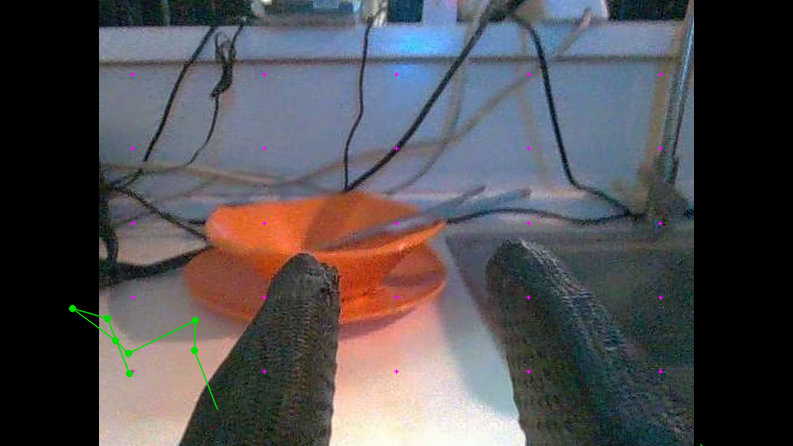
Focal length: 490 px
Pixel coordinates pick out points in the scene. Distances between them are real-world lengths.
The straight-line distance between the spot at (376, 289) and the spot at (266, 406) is 35.9 cm.
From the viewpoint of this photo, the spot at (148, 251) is 51.5 cm away.
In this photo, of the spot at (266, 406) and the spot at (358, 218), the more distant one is the spot at (358, 218).
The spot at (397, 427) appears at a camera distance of 25.8 cm.
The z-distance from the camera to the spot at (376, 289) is 41.9 cm.
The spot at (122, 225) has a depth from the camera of 58.6 cm.
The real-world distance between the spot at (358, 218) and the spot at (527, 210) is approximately 25.1 cm.
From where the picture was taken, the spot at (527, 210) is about 63.4 cm away.
